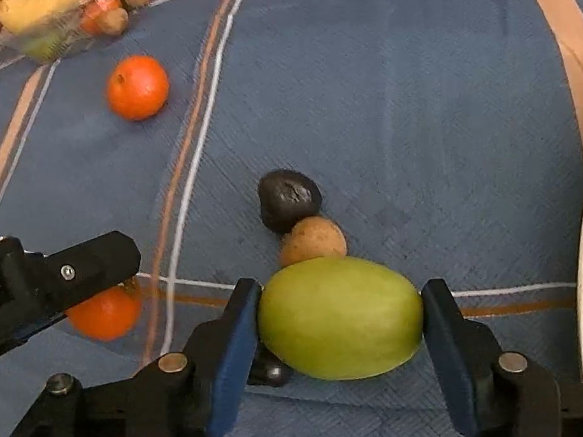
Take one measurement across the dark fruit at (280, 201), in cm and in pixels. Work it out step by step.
True size ≈ 2.6 cm
Opposite edges: (259, 214), (313, 181)
Size in pixels = √((313 - 259)² + (214 - 181)²) = 63 px
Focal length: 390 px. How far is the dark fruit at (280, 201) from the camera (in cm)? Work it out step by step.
Depth = focal length × true size / size in pixels = 390 × 2.6 / 63 = 16.1 cm
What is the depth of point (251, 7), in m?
0.234
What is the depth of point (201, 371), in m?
0.072
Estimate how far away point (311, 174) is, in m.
0.173
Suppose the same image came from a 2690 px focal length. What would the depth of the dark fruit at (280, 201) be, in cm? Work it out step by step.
Depth = focal length × true size / size in pixels = 2690 × 2.6 / 63 = 111.0 cm
